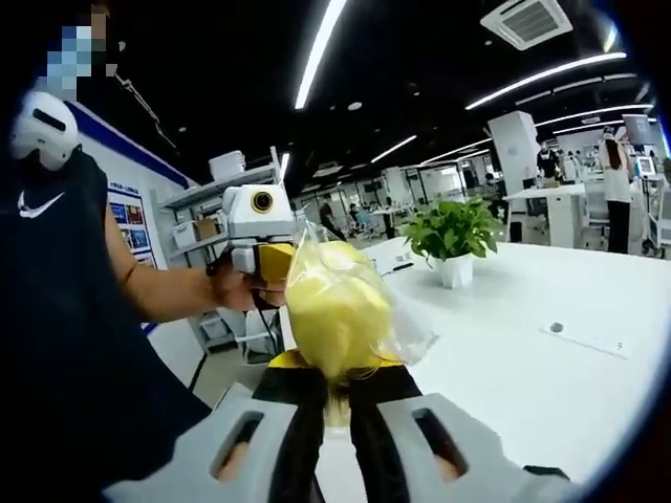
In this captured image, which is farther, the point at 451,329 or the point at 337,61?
the point at 337,61

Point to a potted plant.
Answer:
[452, 240]

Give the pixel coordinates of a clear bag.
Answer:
[338, 303]

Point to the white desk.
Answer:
(525,357)

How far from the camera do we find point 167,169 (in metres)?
2.363

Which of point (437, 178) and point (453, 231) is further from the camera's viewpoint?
point (437, 178)

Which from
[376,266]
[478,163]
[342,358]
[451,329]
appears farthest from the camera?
[478,163]

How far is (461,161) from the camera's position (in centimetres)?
496.4

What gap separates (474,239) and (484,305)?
22.1cm

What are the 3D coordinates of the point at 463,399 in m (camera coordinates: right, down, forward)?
(0.238, 0.286, 0.290)

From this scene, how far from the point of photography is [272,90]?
2.198m

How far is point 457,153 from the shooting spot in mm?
4914

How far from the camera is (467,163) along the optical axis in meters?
4.912

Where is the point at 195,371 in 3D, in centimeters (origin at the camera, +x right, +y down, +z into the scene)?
(-150.4, 131.7, 171.8)

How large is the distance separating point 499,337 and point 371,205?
18.099 ft

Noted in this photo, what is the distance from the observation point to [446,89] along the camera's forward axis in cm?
264.7

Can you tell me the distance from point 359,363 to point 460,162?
250.39 inches

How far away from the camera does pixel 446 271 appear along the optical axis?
2.404 ft

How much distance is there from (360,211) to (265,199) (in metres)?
5.445

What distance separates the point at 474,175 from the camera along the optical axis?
15.356 feet
